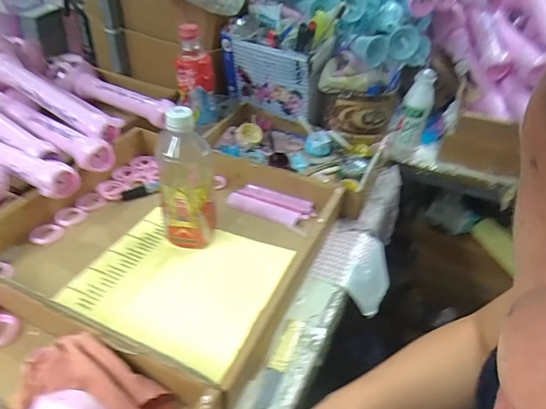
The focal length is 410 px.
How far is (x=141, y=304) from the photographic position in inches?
20.14

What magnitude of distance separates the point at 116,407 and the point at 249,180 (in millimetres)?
396

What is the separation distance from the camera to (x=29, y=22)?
948mm

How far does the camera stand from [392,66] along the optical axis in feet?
2.41

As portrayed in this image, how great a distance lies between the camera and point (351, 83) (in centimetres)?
72.8

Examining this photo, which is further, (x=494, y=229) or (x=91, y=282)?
(x=494, y=229)

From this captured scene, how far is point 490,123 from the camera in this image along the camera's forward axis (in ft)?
2.33

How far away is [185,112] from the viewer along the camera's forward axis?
0.46m

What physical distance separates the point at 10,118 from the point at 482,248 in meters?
0.99

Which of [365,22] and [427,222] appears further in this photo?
[427,222]

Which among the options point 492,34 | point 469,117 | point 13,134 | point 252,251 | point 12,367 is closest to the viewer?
point 12,367

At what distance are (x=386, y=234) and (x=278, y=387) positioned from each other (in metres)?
0.44

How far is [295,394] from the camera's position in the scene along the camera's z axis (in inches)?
16.25

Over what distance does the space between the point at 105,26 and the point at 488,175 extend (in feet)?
2.55

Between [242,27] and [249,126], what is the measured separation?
0.19 m

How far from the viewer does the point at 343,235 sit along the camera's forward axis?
604 mm

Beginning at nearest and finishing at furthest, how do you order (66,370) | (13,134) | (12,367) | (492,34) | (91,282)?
(66,370), (12,367), (91,282), (13,134), (492,34)

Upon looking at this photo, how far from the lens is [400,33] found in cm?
67.3

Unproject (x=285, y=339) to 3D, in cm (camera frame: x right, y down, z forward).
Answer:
(1.3, 14.9, 45.6)

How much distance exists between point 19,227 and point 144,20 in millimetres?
447

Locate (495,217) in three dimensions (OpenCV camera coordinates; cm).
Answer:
(54.5, 3.1, 100.8)

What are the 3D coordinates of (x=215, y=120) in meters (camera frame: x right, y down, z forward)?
(-0.105, -0.154, 0.757)

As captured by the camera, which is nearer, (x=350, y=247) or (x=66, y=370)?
(x=66, y=370)
